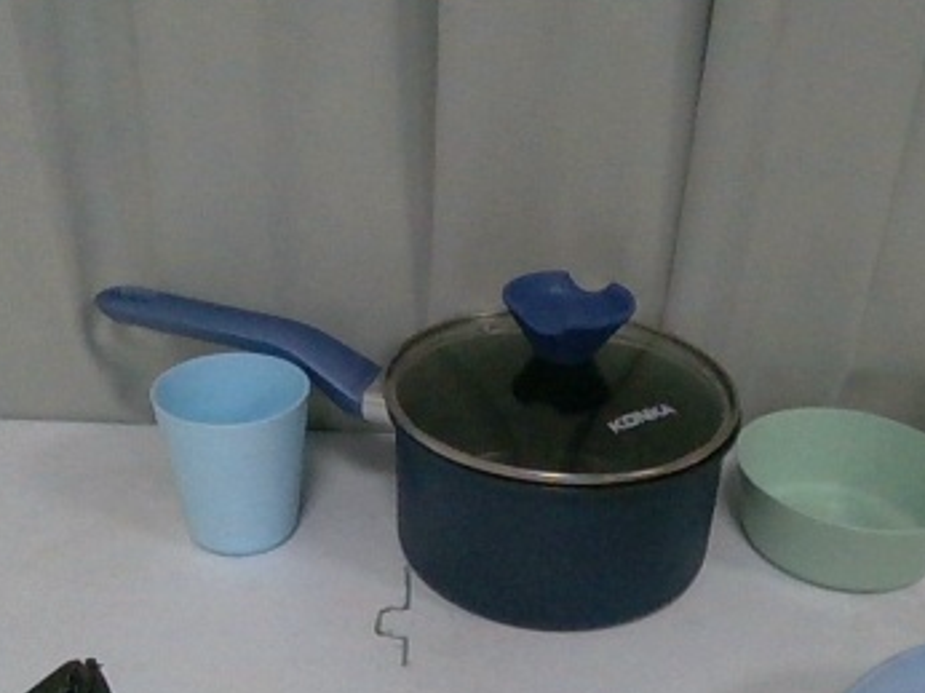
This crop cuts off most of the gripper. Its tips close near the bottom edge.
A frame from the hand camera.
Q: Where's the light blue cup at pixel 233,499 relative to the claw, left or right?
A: left
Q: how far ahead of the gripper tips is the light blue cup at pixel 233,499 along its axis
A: 366 millimetres
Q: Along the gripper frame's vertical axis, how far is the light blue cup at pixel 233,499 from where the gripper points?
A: 216 millimetres down
